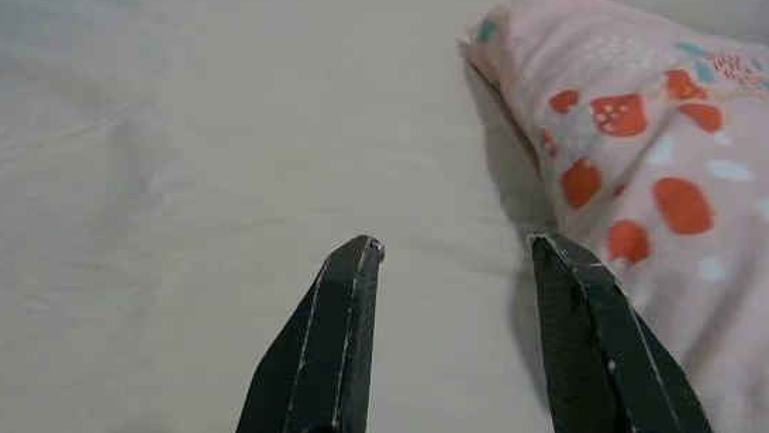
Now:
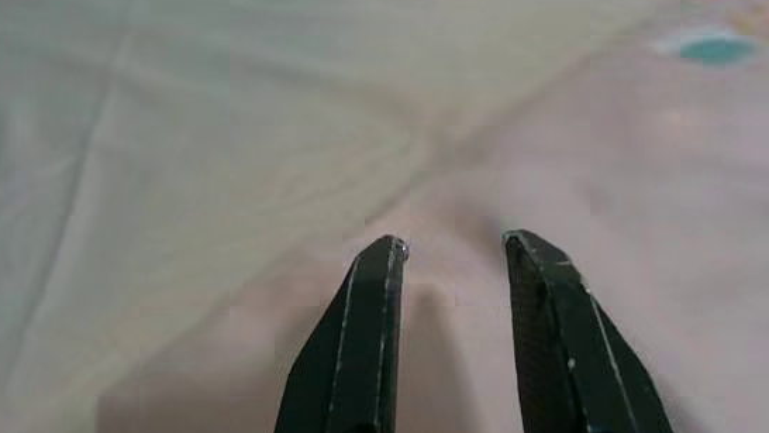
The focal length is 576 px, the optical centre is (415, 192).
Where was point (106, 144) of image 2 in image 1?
out of view
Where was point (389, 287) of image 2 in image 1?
on the gripper
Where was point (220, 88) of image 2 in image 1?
out of view
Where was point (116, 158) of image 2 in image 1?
out of view
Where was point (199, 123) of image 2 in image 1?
out of view
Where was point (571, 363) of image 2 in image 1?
on the gripper
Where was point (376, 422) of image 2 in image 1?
on the gripper
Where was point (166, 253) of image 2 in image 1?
out of view
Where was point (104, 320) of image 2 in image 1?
out of view
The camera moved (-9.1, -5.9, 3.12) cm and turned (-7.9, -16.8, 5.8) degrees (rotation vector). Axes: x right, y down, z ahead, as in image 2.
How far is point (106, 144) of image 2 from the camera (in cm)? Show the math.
Match in image 1: out of view, so can't triangulate
Depth ~ 38.9 cm
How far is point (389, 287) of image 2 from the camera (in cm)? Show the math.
Match in image 1: it moves with the camera, so can't triangulate
Depth ~ 8.7 cm
